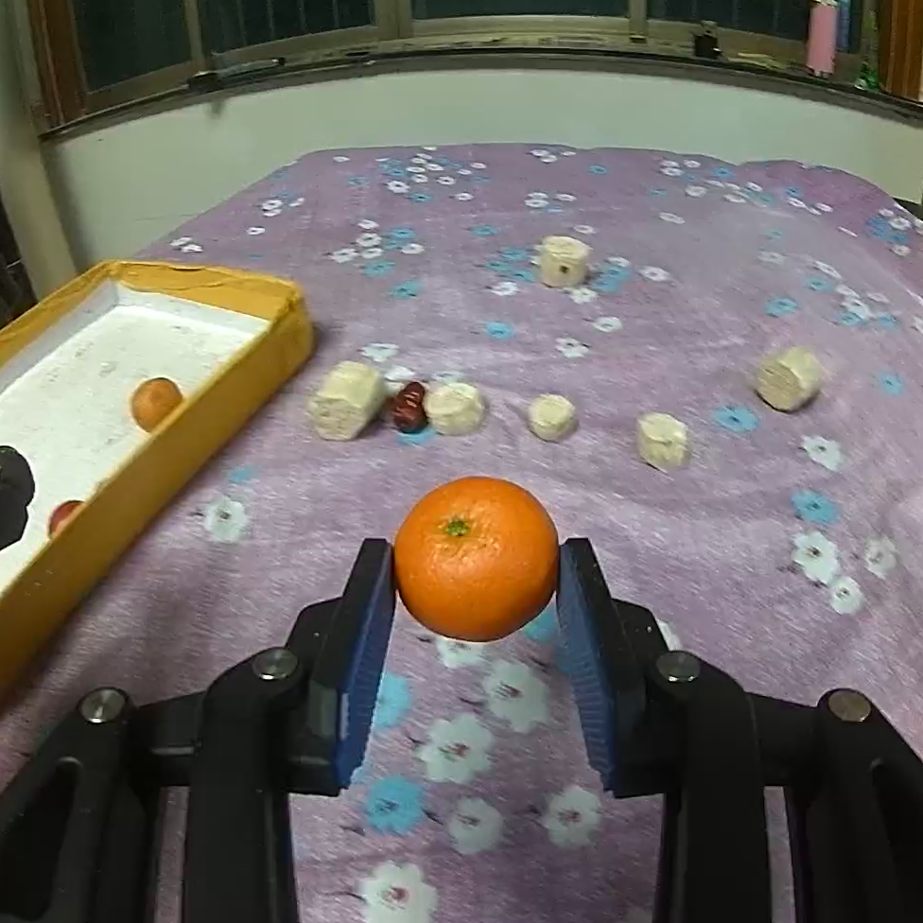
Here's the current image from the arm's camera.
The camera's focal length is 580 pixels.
Prompt: To pick up the orange at (476, 548), how wide is it across?
1: 0.016 metres
2: 0.009 metres
3: 0.031 metres
Response: 3

Prompt: How far away does the orange at (476, 548) sit from the point where this was shot?
1: 0.071 metres
2: 0.103 metres
3: 0.049 metres
Response: 2

